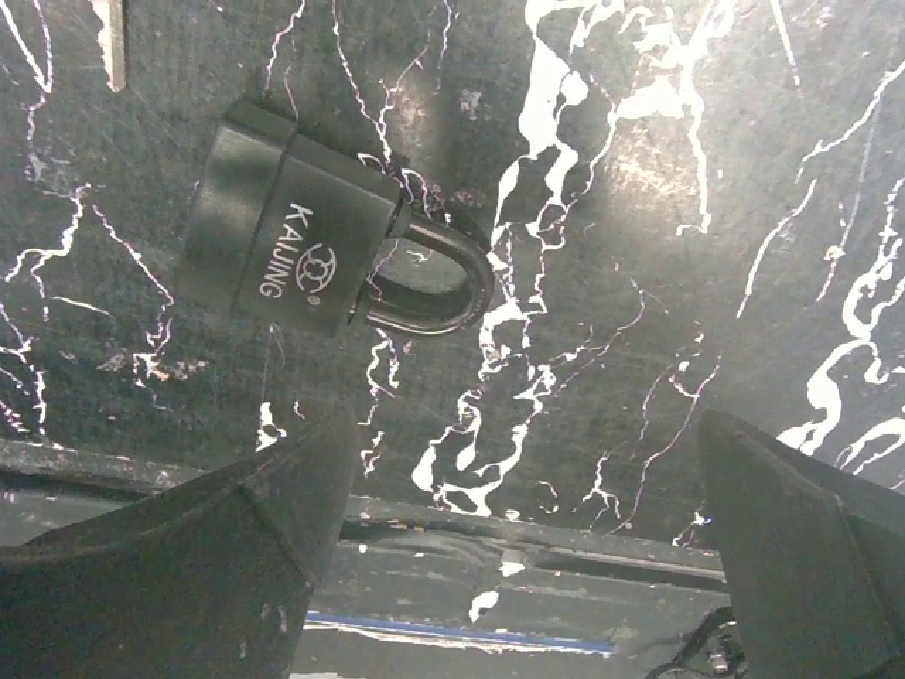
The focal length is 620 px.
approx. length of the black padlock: 3.4 inches.
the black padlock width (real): 2.1 inches.
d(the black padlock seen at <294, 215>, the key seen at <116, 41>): 2.5 inches.
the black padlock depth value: 6.4 inches.
